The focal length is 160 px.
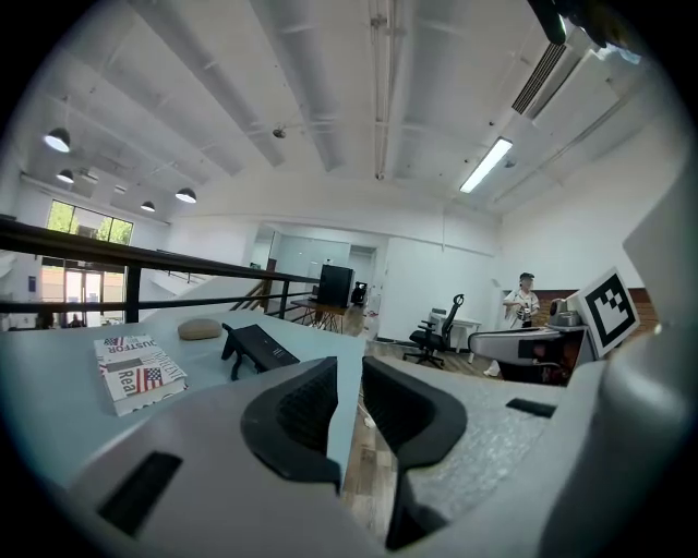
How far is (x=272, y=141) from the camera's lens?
2774 mm

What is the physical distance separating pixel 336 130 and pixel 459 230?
3196 millimetres

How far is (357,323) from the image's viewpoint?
4.169m

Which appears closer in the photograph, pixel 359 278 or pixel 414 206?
pixel 414 206

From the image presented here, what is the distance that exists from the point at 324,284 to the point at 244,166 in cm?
441.7

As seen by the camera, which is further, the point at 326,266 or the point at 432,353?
the point at 432,353

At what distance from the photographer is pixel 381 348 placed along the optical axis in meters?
2.715

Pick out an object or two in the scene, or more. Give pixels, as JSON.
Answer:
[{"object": "person", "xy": [525, 301]}, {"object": "office chair", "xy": [436, 326]}]

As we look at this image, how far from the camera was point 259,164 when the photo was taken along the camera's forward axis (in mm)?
3513

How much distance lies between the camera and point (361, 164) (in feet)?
10.448

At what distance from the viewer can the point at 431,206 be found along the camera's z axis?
3.262 m

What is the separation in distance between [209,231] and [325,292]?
14.576 feet

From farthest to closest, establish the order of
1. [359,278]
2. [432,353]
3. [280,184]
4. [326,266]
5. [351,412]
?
[359,278] > [280,184] > [432,353] > [326,266] > [351,412]

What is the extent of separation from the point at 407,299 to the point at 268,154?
4.543m

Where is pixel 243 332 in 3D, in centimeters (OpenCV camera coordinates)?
(-30.8, 16.2, 41.2)

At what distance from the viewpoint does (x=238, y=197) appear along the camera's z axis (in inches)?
146.92

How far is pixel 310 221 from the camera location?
136.92 inches

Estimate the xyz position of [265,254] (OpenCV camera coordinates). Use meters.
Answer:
(-2.813, -0.739, 5.050)
